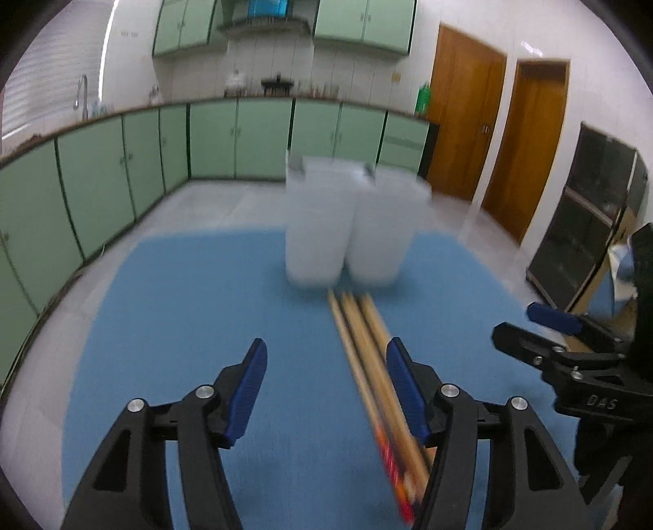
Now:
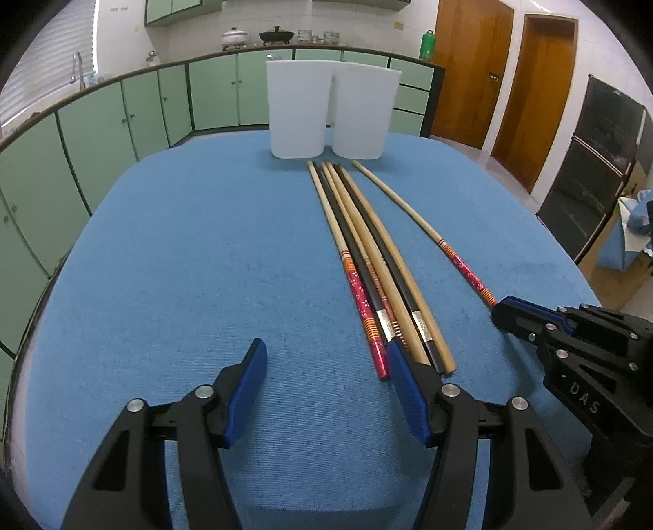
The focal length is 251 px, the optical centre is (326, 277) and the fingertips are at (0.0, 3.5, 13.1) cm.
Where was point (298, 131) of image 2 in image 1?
[317, 258]
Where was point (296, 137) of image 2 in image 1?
[315, 263]
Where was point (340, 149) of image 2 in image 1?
[358, 271]
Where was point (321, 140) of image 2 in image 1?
[339, 265]
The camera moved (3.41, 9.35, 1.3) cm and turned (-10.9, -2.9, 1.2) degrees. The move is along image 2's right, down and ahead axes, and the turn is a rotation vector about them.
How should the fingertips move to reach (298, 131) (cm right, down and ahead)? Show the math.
Same point in image 1: (317, 258)
Lens distortion: too large to triangulate
Depth ≈ 24.6 cm
Right of the camera ≈ -3.1 cm
Down from the camera ≈ -16.3 cm
From the fingertips = (right, down, depth) - fingertips = (-3.1, -16.3, 24.6) - (0.0, 3.5, 13.1) = (-3.1, -19.8, 11.5) cm
Between the fingers? no
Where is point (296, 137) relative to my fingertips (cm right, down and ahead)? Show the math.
Same point in image 1: (315, 263)
Lens distortion: too large to triangulate
Depth ≈ 25.2 cm
Right of the camera ≈ -3.4 cm
Down from the camera ≈ -15.9 cm
From the fingertips = (right, down, depth) - fingertips = (-3.4, -15.9, 25.2) - (0.0, 3.5, 13.1) = (-3.4, -19.4, 12.1) cm
Between the fingers? no
